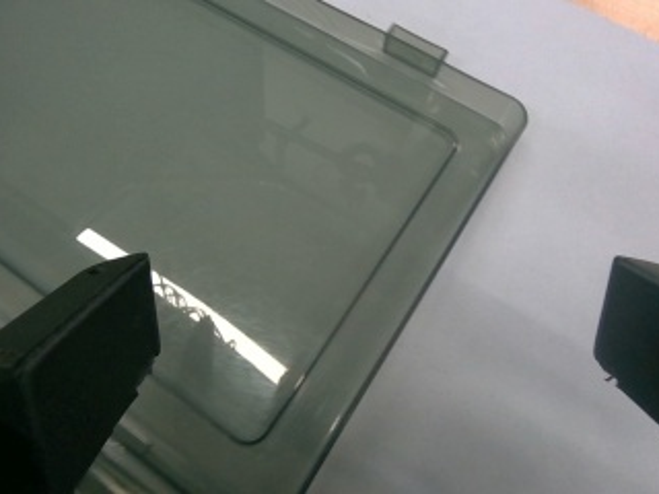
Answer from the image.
> Give an estimate of the distance between pixel (408,373) and pixel (206,260). (in millimeters) Number only.
70
> Is pixel (635,383) farther from the camera than pixel (322,219)? (yes/no)
No.
> Give an estimate of the distance between pixel (180,373) and pixel (635,383). (in millimeters) Number only.
112
> How far away does pixel (180,373) sit from the point where this was shot in millimeters? Number only.
130
> What distance is pixel (206,260) from the camera at in millimeters? Number only.
140
